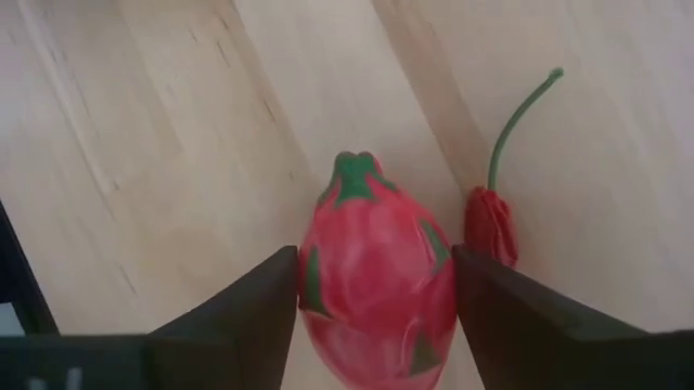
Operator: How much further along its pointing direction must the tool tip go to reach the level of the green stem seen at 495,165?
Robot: 0.7 inches
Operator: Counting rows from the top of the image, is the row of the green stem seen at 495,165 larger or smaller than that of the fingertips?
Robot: smaller
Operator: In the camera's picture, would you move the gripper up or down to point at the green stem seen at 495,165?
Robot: up
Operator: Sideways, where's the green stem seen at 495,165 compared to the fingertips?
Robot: 1.6 inches right
